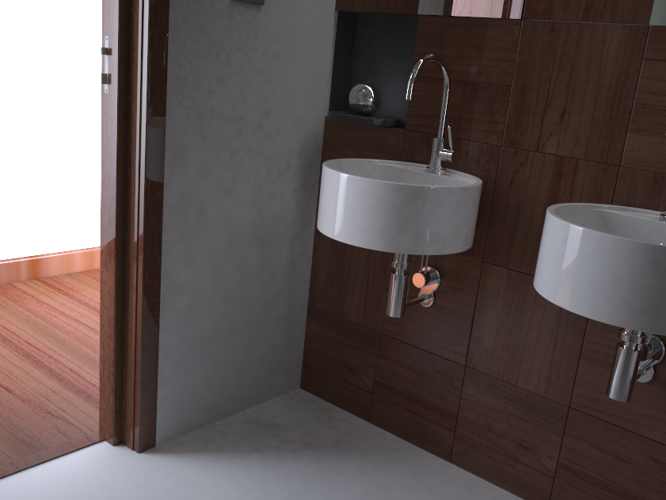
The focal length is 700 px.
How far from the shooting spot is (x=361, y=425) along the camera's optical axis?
2.27 m

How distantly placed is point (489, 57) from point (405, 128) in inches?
13.6

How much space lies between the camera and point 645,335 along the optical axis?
152 cm

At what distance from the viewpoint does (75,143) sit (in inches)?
132

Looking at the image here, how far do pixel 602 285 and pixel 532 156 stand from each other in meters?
0.58

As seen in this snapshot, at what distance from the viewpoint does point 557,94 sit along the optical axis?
174 centimetres

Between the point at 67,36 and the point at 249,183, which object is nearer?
the point at 249,183

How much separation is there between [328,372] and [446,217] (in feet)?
3.01

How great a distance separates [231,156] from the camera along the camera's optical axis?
199cm

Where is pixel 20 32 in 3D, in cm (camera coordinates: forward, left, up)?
(304, 133, 92)

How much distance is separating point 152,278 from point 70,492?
0.58m

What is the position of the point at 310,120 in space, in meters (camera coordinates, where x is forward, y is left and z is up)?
(2.20, 0.07, 0.40)

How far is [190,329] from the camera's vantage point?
2032 mm

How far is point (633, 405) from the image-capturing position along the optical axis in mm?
1708

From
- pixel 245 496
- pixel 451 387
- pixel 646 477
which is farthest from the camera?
pixel 451 387

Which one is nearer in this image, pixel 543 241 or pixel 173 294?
pixel 543 241

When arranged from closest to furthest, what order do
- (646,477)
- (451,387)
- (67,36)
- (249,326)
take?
(646,477), (451,387), (249,326), (67,36)

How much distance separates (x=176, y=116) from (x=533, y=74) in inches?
36.0

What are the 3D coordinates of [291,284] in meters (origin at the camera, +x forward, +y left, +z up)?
(2.32, 0.14, -0.12)

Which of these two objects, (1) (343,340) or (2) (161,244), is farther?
(1) (343,340)

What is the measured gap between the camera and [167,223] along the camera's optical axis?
1.88 m

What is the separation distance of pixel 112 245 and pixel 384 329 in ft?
2.80

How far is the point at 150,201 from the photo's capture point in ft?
5.98
